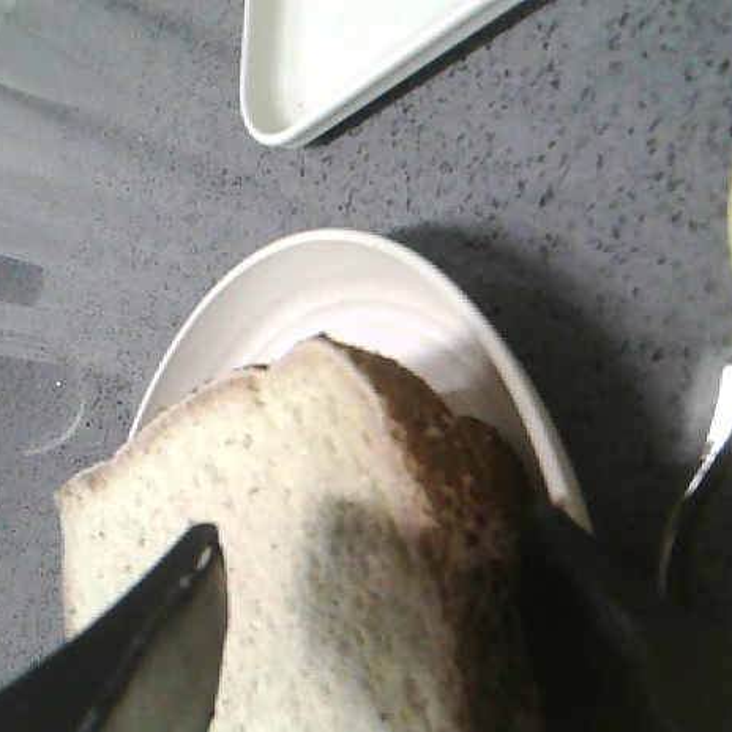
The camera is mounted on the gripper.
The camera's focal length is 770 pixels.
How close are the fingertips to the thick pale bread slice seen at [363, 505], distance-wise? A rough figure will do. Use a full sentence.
From the end effector fingertips to the thick pale bread slice seen at [363, 505] it is 0.01 meters.
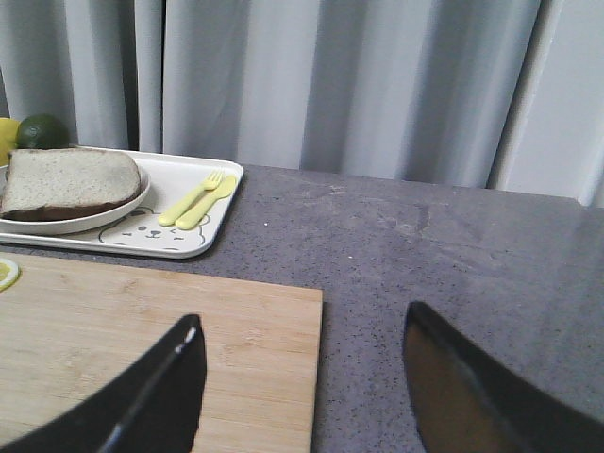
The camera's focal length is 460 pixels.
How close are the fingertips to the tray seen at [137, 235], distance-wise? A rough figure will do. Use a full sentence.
From the end effector fingertips to the tray seen at [137, 235] it is 0.44 meters.
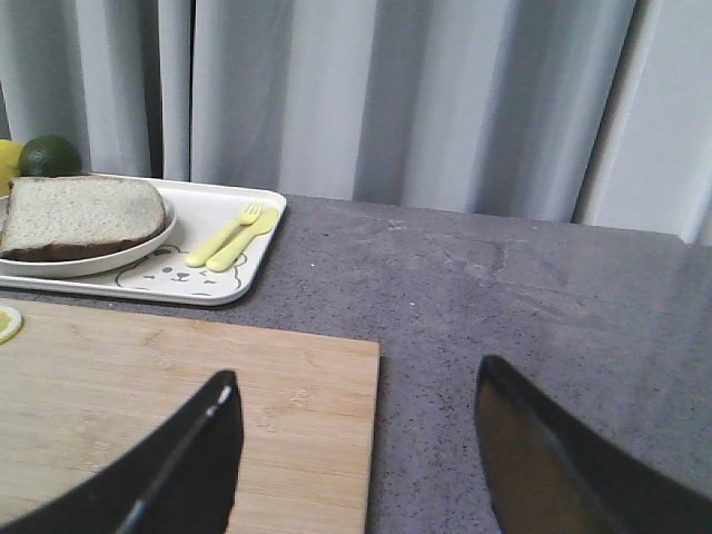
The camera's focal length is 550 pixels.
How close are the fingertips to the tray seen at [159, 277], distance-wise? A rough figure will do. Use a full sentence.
From the end effector fingertips to the tray seen at [159, 277] it is 0.44 meters.
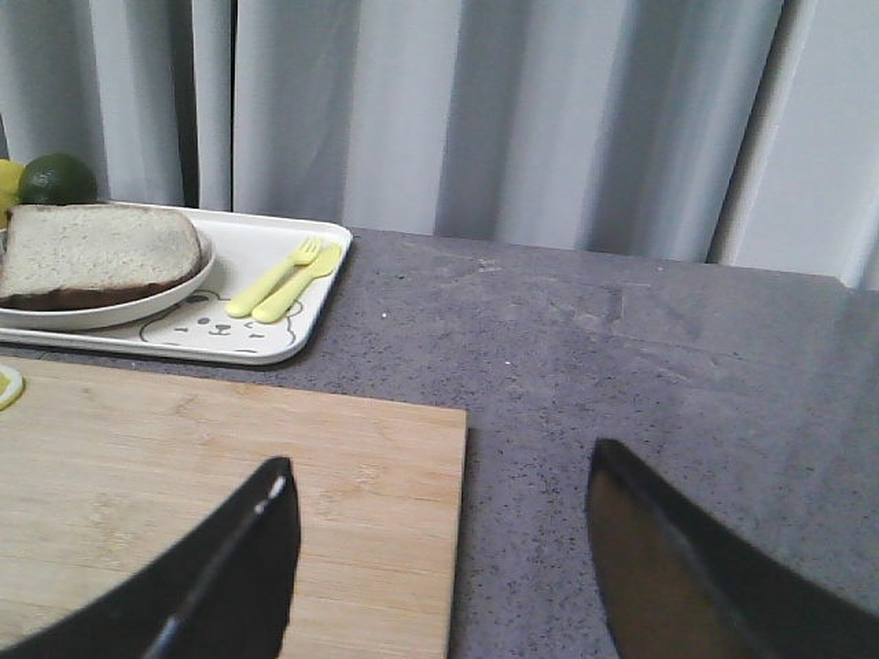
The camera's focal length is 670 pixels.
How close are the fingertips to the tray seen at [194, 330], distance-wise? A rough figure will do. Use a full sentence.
From the end effector fingertips to the tray seen at [194, 330] it is 0.44 meters.
